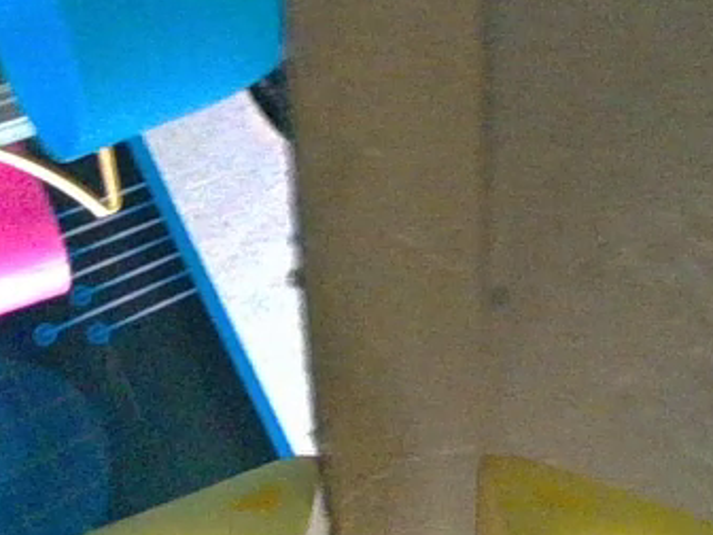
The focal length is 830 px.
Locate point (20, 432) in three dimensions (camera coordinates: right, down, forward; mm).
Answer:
(-273, 132, 699)

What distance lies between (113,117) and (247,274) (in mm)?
420

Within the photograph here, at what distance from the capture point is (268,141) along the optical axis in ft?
1.684

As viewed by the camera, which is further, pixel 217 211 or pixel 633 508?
pixel 217 211

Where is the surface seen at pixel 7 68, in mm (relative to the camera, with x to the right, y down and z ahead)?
(-106, -61, 252)

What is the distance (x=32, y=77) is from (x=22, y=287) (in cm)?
20.7

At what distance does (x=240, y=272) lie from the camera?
647mm

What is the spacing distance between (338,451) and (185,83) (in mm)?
159

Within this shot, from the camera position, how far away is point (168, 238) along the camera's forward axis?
0.783 m

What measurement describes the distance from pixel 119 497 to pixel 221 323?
0.168 m

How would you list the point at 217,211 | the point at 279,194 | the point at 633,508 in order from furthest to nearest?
the point at 217,211
the point at 279,194
the point at 633,508

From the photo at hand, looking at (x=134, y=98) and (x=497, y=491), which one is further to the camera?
(x=134, y=98)

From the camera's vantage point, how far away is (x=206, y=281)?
2.514ft

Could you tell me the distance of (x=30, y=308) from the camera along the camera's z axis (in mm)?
722

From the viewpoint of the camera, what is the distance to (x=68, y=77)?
206mm

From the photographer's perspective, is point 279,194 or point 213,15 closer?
point 213,15

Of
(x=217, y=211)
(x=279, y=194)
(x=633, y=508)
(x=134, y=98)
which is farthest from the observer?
(x=217, y=211)

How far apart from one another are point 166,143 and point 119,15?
19.06 inches

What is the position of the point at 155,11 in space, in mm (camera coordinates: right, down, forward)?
(-51, -65, 208)

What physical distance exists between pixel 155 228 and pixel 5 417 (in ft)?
0.670

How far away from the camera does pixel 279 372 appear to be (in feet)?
2.173

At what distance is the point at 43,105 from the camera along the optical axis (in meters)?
0.240

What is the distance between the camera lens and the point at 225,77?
0.242 metres
